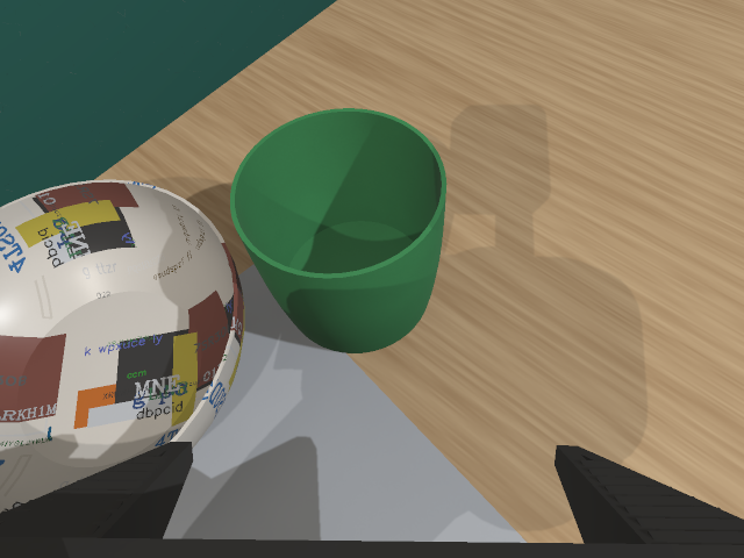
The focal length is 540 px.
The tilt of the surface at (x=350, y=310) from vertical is 2 deg.
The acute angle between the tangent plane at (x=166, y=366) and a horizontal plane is 0 deg.
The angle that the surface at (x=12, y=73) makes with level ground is 90 deg.
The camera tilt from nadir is 31 deg.
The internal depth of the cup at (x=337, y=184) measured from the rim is 0.060 metres.
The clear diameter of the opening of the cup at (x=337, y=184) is 0.067 metres.
